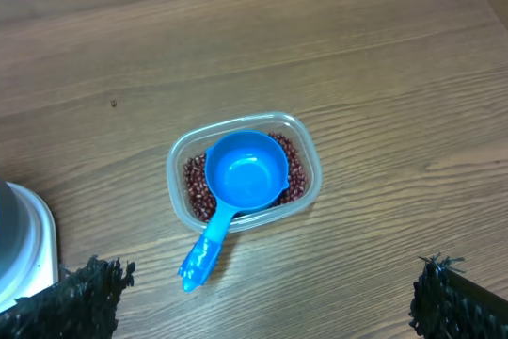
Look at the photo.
- Pick whichever of the small blue scoop at x=246, y=160 and the white scale at x=31, y=274 is closer to the fingertips.
- the small blue scoop
- In the approach direction, what's the distance between the fingertips and the bowl at x=273, y=121?
- 0.27 m
